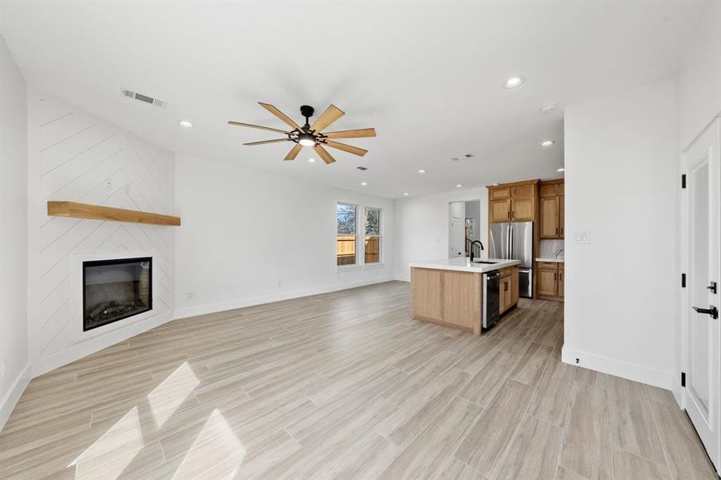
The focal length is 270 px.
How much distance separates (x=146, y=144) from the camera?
3.93 metres

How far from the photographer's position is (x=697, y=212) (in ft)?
6.40

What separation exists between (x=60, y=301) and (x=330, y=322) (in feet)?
10.5

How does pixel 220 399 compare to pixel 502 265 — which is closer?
pixel 220 399

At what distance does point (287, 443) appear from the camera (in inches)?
68.7

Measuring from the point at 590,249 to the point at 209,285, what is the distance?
5.57 metres

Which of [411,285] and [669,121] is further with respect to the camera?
[411,285]

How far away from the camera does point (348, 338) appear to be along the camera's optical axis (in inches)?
142

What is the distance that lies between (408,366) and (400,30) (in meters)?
2.95

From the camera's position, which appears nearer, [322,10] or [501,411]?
[322,10]

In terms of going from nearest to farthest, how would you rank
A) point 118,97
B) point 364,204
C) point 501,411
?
point 501,411, point 118,97, point 364,204

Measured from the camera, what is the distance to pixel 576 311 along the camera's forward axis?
9.18ft

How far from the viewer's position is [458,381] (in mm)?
2510

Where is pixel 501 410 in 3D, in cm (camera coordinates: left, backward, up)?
(-110, -207, -133)

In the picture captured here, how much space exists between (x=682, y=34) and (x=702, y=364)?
2270 mm

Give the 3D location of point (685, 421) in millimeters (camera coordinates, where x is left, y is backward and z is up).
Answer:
(-2356, -1929, -1314)

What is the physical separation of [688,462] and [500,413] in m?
0.98

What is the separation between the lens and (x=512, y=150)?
13.6 ft

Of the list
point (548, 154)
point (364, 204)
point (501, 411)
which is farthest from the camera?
point (364, 204)

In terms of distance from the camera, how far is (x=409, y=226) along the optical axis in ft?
28.3

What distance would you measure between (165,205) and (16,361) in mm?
2580

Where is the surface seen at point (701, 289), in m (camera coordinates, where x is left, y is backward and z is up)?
(-2.41, -1.88, -0.35)

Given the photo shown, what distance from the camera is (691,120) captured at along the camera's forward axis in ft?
6.42
